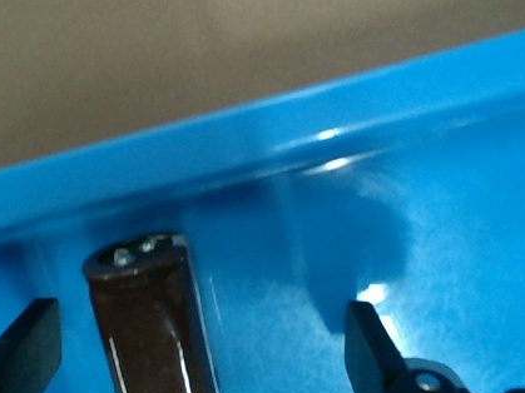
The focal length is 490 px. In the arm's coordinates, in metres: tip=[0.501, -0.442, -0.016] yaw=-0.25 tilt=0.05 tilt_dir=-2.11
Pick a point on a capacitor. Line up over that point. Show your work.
Capacitor: pixel (152, 339)
Going straight down, the gripper lands at: (202, 327)
Offset right in the image ~ -0.011 m
Offset up in the image ~ 0.017 m (measured parallel to the ground, though from here the point appears below the landing spot)
Image right, in the arm's axes = (cos(yaw), sin(yaw)) = (cos(-0.25), sin(-0.25)) = (0.969, -0.247)
Image up, in the arm's axes = (-sin(yaw), cos(yaw)) = (0.247, 0.969)
Move = offset right * image right + offset up * image up = -0.011 * (0.969, -0.247) + 0.017 * (0.247, 0.969) = (-0.006, 0.019) m
New position = tip + move = (0.501, -0.442) + (-0.006, 0.019) = (0.495, -0.423) m
Length of the move = sqrt((-0.006)**2 + 0.019**2) = 0.01992 m
Lined up already (within 0.02 m)? 0.01992 < 0.02, so yes
